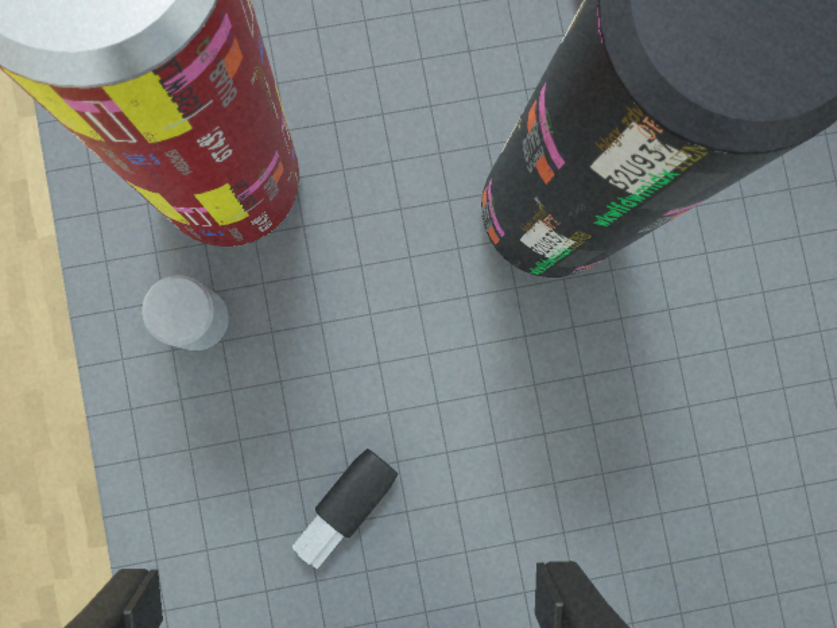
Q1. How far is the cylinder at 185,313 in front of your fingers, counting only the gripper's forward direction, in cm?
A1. about 5.8 cm

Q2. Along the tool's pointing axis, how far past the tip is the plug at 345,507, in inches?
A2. about 2.2 in

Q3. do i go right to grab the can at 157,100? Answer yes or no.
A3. no

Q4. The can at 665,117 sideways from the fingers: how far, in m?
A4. 0.060 m to the right

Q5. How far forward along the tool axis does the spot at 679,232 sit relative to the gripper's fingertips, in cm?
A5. about 9.6 cm

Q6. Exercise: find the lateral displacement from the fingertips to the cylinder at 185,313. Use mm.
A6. 56 mm to the left

